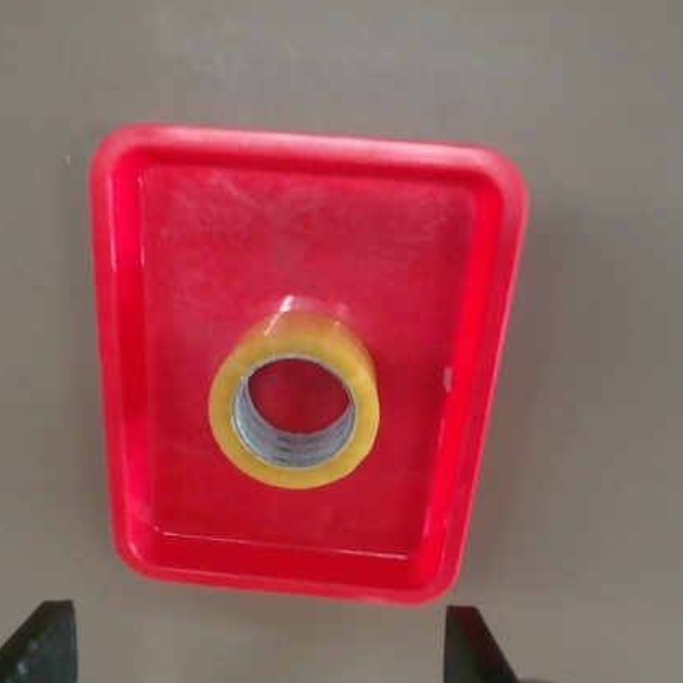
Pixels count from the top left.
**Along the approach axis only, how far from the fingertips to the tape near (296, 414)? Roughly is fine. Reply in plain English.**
0.30 metres forward.

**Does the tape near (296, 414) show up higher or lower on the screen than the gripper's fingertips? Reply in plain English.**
In the photo, the tape near (296, 414) appears higher than the gripper's fingertips.

